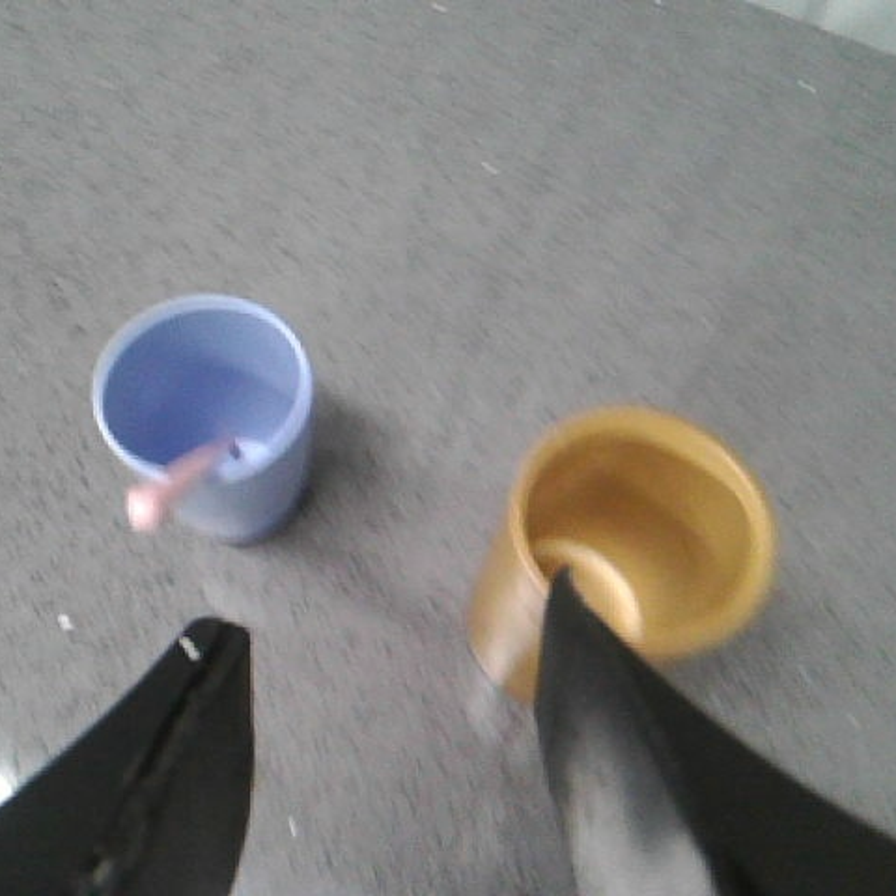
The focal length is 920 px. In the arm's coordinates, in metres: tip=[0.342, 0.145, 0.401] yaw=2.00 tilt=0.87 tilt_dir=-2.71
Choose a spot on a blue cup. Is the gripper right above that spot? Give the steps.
Blue cup: pixel (204, 368)
Going straight down, the gripper lands at: (397, 860)
Error right in the picture ≈ -0.075 m
Error up in the picture ≈ 0.178 m
Picture right, in the arm's axes = (cos(yaw), sin(yaw)) = (cos(2.00), sin(2.00)) = (-0.416, 0.909)
Picture up, in the arm's axes = (-sin(yaw), cos(yaw)) = (-0.909, -0.416)
Move = error right × picture right + error up × picture up = -0.075 × (-0.416, 0.909) + 0.178 × (-0.909, -0.416) = (-0.131, -0.142) m
Target = tip + move = (0.342, 0.145) + (-0.131, -0.142) = (0.211, 0.003) m
Length of the move = √((-0.131)² + (-0.142)²) = 0.193 m
Lined up (within 0.02 m)? 0.193 ≥ 0.02, so no
